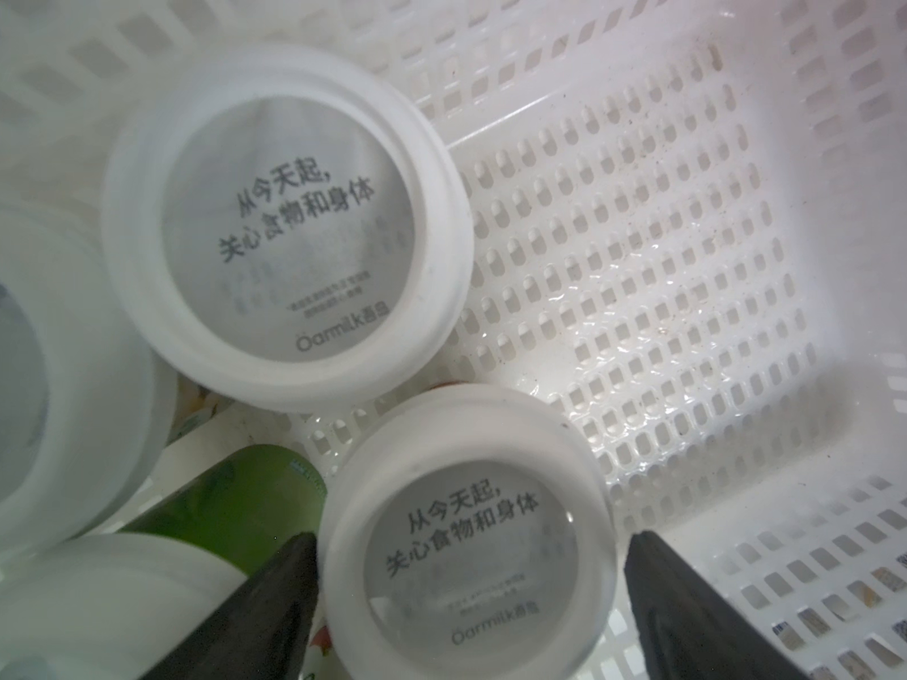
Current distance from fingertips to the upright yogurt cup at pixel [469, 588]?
About 0.3in
